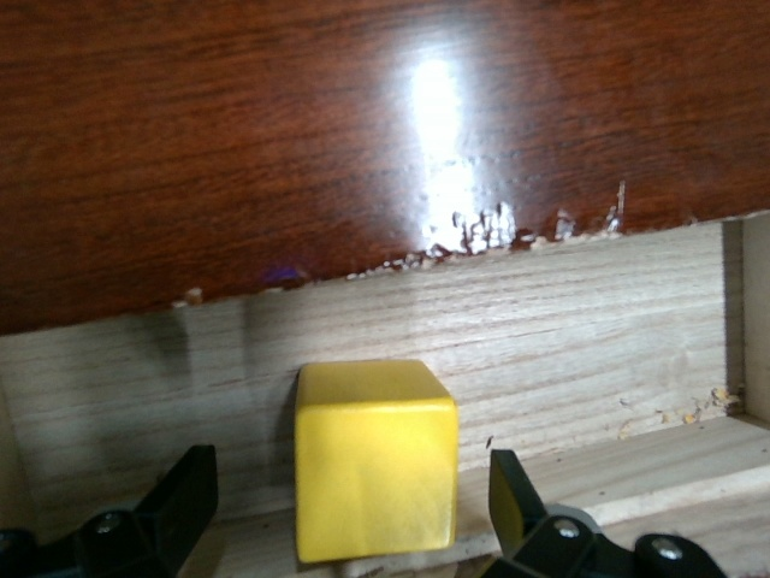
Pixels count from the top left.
fingertip distance (the block located at <375, 458>)	1.0 inches
